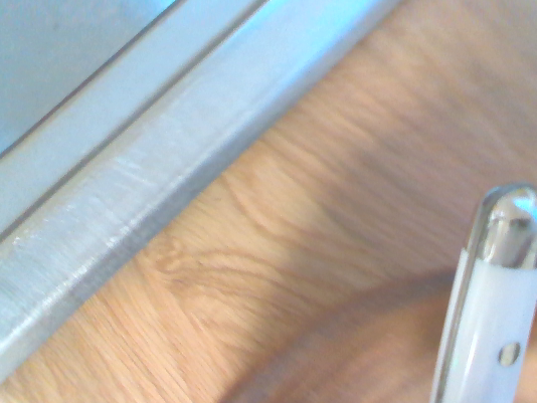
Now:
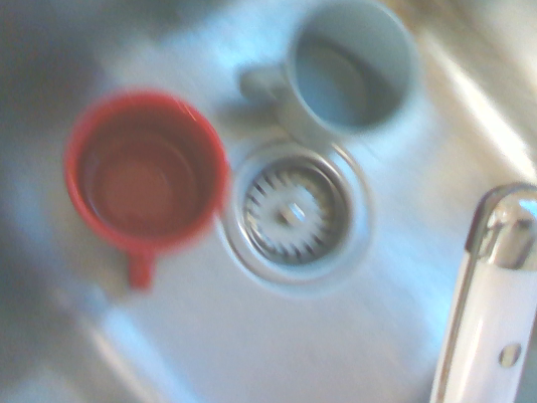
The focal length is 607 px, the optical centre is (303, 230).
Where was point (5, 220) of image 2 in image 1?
out of view
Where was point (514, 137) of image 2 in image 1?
out of view
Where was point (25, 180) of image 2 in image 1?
out of view
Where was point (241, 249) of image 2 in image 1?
out of view
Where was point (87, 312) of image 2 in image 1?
out of view
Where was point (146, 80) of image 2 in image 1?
out of view
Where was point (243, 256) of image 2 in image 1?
out of view
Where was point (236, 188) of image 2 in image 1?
out of view
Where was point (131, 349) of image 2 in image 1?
out of view
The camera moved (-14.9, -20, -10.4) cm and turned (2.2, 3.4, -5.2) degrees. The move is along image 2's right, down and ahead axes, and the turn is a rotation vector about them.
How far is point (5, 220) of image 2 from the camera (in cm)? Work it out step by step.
Same point in image 1: out of view, so can't triangulate
Depth by eye ≈ 38.5 cm
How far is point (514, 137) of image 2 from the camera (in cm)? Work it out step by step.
Same point in image 1: out of view, so can't triangulate
Depth by eye ≈ 47.7 cm
